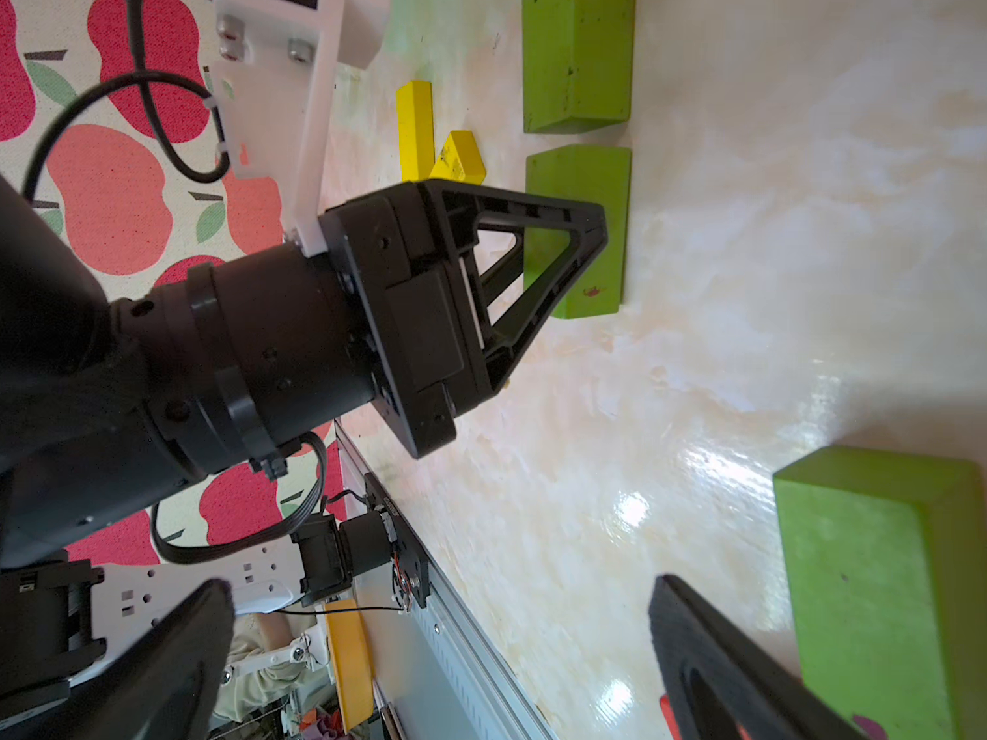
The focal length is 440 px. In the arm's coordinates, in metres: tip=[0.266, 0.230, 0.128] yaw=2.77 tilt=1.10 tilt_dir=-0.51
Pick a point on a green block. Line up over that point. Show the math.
Green block: pixel (578, 12)
Going straight down, the gripper lands at: (761, 460)
Gap right in the picture ≈ -0.073 m
Gap up in the picture ≈ 0.135 m
Picture right, in the arm's axes = (cos(yaw), sin(yaw)) = (cos(2.77), sin(2.77)) = (-0.932, 0.363)
Picture up, in the arm's axes = (-sin(yaw), cos(yaw)) = (-0.363, -0.932)
Move = gap right × picture right + gap up × picture up = -0.073 × (-0.932, 0.363) + 0.135 × (-0.363, -0.932) = (0.019, -0.152) m
New position = tip + move = (0.266, 0.230) + (0.019, -0.152) = (0.285, 0.078) m
Length of the move = √(0.019² + (-0.152)²) = 0.153 m
Lined up before moving (within 0.02 m)? 0.153 ≥ 0.02, so no
